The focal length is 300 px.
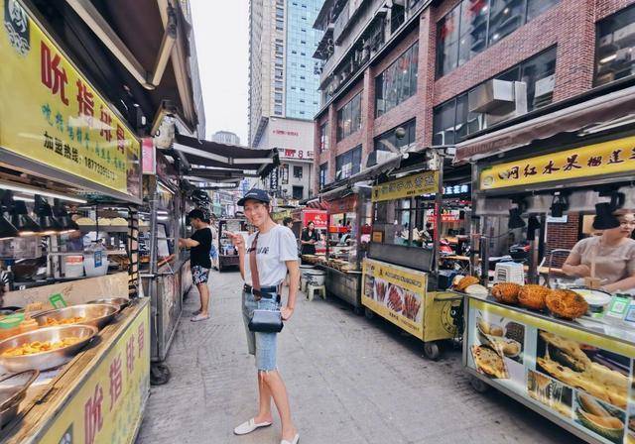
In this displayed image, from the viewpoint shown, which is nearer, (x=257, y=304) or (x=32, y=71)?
(x=32, y=71)

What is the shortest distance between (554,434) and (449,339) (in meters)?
2.15

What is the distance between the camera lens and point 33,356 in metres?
1.61

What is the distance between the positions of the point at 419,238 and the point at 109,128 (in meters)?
6.60

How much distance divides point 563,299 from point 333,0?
32552 mm

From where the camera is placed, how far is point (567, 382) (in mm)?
2600

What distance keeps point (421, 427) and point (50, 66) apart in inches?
150

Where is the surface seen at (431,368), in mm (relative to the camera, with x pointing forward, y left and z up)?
(4078, -1562, -2012)

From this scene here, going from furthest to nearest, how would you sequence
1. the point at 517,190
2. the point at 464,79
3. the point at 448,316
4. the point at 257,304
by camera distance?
the point at 464,79 → the point at 448,316 → the point at 517,190 → the point at 257,304

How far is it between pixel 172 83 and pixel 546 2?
1190 centimetres

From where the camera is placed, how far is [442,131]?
44.4ft

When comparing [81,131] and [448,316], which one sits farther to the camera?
[448,316]

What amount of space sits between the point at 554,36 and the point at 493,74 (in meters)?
2.15

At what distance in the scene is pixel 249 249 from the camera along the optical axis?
9.32 ft

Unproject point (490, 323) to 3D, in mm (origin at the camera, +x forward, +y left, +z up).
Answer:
(3379, -1972, -1158)

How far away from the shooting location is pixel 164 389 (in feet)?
11.2

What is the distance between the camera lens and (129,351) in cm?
243

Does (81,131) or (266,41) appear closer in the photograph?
(81,131)

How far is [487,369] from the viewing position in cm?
332

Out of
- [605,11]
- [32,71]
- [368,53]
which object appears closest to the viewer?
[32,71]

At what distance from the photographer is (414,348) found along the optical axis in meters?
4.73

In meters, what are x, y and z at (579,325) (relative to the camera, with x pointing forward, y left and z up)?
(2.57, -2.28, -0.90)

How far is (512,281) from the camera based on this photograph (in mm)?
3762
